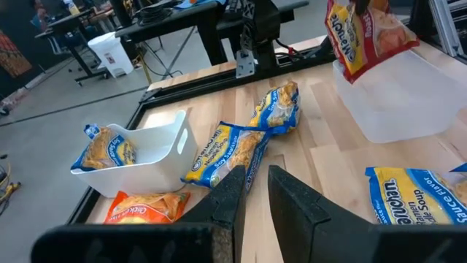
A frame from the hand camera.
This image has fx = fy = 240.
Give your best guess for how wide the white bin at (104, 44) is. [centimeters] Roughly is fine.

I'd estimate 39 cm.

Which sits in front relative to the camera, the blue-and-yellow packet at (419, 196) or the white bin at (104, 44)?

The blue-and-yellow packet is nearer the lens.

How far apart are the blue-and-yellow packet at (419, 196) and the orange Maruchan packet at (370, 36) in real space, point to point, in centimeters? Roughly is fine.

It's about 23 cm.

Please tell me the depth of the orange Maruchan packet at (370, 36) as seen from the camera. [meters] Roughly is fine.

Approximately 0.35 m.

